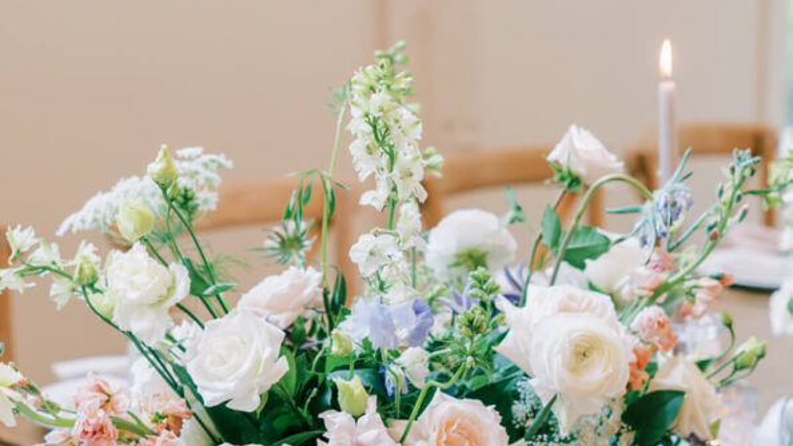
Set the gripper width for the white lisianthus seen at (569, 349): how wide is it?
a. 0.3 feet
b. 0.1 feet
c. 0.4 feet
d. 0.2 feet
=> a
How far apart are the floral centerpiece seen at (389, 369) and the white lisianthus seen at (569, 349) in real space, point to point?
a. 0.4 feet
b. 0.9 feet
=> a
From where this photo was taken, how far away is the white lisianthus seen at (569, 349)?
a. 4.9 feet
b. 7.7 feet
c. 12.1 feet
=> a
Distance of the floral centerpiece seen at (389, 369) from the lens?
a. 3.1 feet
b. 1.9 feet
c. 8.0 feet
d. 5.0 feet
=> d
